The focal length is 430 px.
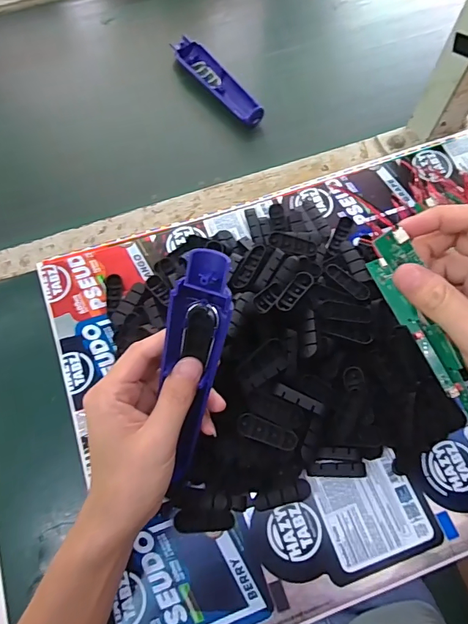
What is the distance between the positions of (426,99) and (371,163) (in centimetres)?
8.8

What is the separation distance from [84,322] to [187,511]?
20.2cm

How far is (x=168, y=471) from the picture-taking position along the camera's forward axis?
28.7 cm

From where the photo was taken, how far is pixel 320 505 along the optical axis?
0.363 meters

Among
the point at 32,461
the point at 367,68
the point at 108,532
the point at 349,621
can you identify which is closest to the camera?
the point at 108,532

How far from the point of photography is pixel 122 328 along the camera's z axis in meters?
0.403

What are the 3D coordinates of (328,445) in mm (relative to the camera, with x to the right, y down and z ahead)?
(78, 110, 361)

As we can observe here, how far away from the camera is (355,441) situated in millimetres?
364

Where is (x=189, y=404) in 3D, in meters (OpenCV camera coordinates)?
(-0.030, 0.061, 0.290)

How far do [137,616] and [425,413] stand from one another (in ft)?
0.945

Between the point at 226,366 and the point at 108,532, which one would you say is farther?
the point at 226,366

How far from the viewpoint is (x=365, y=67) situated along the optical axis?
69.3 centimetres

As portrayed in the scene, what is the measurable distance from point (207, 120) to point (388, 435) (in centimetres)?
44.7

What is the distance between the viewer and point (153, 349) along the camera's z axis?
29.4 centimetres

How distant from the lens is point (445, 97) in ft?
1.494

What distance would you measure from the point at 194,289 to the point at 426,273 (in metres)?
0.142

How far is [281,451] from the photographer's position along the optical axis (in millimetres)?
347

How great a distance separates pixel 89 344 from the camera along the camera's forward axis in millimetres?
420

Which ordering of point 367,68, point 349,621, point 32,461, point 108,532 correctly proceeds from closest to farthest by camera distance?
point 108,532 → point 32,461 → point 349,621 → point 367,68

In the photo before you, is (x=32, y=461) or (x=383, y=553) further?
(x=32, y=461)

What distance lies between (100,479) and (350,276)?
0.287m

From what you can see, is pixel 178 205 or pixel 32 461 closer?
pixel 32 461

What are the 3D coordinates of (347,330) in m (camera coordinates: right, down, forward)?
(0.103, 0.017, 0.397)
